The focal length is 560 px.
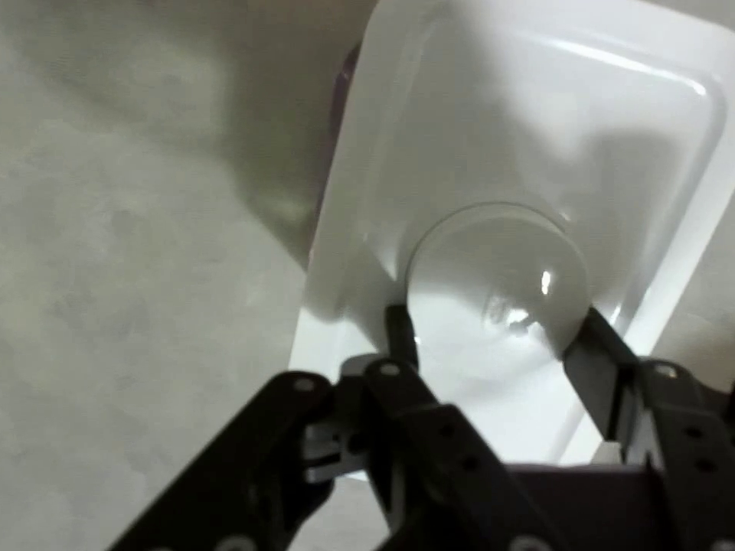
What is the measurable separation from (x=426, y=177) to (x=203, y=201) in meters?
0.20

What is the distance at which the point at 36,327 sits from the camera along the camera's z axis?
13.94 inches

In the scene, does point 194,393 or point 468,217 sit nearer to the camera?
point 468,217

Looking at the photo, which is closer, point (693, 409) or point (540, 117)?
point (693, 409)

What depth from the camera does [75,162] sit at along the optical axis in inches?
12.63

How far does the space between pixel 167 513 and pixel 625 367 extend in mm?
101

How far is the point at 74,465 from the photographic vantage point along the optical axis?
38.8cm

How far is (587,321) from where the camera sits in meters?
0.15

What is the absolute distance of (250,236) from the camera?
33.7 cm

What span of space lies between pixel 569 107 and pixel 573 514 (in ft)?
0.35

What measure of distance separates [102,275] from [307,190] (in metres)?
0.13

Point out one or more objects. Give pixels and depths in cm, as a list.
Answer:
- lid (516, 169): 15.6 cm
- round knob (496, 275): 15.7 cm

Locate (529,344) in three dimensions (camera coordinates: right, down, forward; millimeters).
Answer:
(48, 20, 163)

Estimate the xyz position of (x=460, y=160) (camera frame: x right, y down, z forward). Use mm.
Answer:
(26, -32, 156)

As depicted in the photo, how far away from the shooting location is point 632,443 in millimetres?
121

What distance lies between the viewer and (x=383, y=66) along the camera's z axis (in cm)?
14.6

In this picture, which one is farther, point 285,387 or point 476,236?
point 476,236

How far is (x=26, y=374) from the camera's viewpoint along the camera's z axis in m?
0.36
